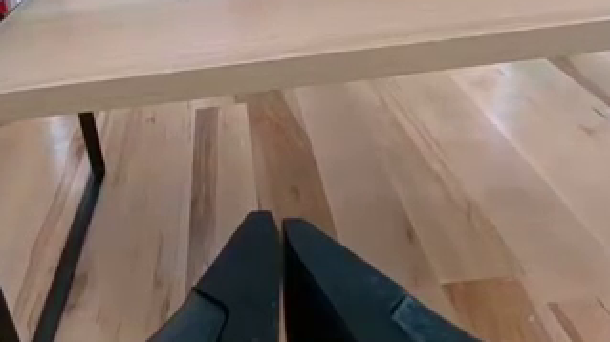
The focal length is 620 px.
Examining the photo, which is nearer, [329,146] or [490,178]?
[490,178]

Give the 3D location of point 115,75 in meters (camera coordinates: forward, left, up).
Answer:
(0.212, 0.067, 0.034)

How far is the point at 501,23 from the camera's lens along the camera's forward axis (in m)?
0.227

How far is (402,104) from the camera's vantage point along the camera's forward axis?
1.676ft

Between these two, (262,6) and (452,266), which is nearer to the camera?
(262,6)

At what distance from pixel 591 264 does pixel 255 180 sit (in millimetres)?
207

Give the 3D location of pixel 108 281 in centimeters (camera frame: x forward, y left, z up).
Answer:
(35.0, 11.3, -6.4)

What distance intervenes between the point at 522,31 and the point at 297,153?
0.252 metres

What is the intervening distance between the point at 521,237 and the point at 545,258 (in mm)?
19

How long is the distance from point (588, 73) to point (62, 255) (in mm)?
435

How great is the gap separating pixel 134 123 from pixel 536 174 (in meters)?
0.316

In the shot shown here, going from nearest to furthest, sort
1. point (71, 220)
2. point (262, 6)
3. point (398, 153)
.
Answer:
point (262, 6)
point (71, 220)
point (398, 153)

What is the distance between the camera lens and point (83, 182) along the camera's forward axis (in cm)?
44.3

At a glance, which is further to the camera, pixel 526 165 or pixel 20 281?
pixel 526 165

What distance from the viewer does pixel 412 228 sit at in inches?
14.74

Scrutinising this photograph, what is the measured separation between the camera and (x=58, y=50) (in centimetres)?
24.3

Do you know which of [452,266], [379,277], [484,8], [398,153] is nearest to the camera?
[379,277]

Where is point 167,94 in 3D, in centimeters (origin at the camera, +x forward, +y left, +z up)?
(21.4, 4.9, 2.7)

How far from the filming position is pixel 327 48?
8.61 inches

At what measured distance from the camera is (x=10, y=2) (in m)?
0.533

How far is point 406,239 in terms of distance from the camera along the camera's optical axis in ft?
1.201

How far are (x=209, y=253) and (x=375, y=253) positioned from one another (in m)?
0.097

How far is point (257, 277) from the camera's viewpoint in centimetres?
7.9
